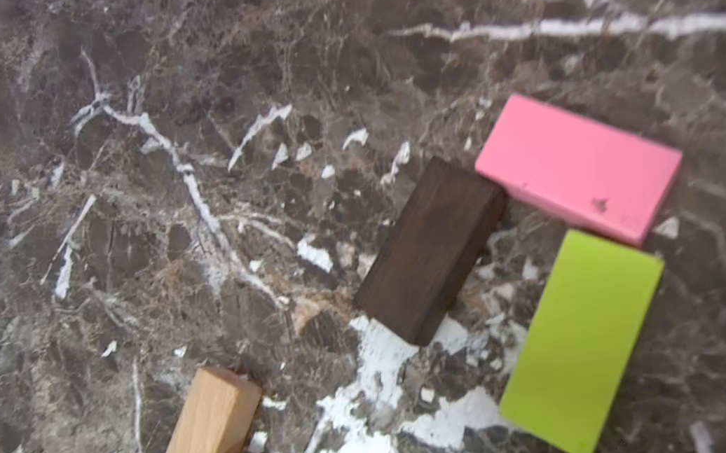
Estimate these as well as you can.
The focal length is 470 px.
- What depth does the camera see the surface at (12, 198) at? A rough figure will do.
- 33 centimetres
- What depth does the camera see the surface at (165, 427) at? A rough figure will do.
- 22 centimetres
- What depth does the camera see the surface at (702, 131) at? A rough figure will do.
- 14 centimetres
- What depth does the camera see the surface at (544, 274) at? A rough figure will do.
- 16 centimetres
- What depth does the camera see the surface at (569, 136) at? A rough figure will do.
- 15 centimetres
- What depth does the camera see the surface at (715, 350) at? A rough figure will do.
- 13 centimetres
